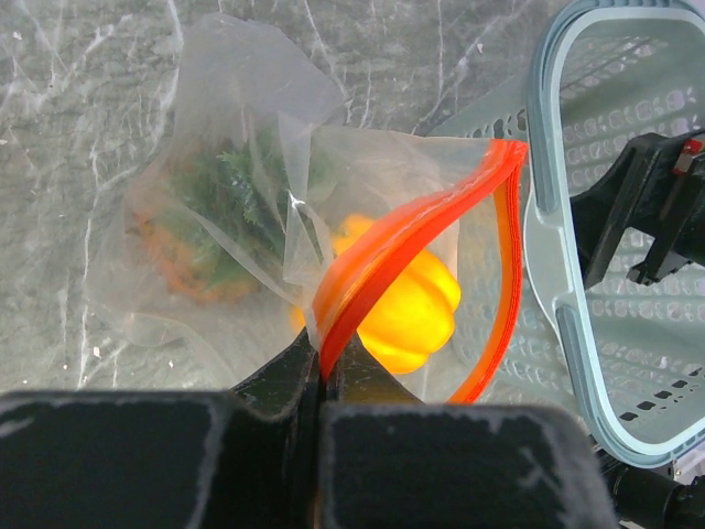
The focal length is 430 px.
Nearer to camera: the spot at (30, 46), or the spot at (630, 365)? The spot at (30, 46) is nearer.
Of the spot at (690, 222) and the spot at (67, 146), which has the smaller depth? It looks like the spot at (690, 222) is nearer.
Please determine how far apart the spot at (674, 388) and the spot at (630, 365) are. Report lengths in meters. Just about 0.044 m.
